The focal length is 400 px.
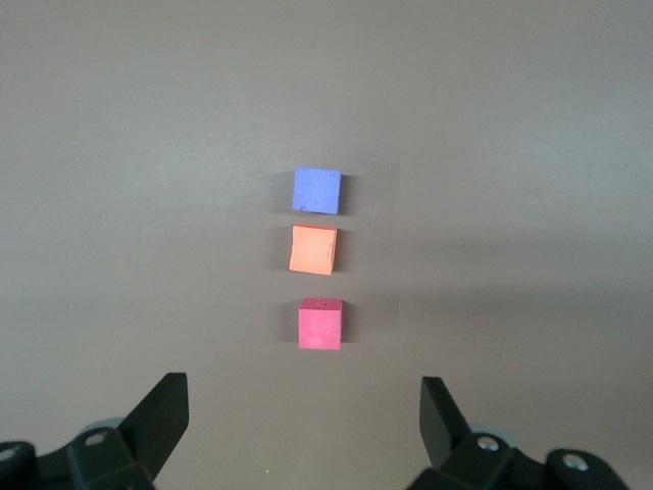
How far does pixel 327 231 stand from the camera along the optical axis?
1.792 feet

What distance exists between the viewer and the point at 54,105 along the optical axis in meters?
0.603

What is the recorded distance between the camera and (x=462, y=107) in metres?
0.569

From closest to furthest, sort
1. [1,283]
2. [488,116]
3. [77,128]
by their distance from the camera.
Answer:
[488,116]
[77,128]
[1,283]

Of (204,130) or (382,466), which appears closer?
(204,130)

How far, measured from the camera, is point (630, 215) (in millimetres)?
575

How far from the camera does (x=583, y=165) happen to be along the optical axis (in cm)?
56.9

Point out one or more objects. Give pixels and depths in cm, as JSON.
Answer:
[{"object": "orange block", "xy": [313, 250], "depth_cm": 54.9}, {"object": "pink-red cube", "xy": [318, 325], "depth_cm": 56.5}, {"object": "purple-blue cube", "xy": [317, 190], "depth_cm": 54.1}]

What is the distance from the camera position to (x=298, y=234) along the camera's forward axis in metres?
0.547

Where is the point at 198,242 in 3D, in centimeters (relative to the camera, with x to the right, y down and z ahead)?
(-20.6, -1.1, 61.9)

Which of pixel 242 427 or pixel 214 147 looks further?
pixel 242 427

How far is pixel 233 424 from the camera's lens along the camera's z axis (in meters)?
0.656

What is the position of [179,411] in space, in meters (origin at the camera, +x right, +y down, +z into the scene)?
(-0.055, 0.059, 0.144)

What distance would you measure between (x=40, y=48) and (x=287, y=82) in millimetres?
379

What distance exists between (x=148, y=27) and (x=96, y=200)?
27.4 centimetres

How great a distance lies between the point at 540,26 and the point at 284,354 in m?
0.612

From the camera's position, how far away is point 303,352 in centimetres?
63.3

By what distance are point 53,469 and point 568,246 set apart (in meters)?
0.650
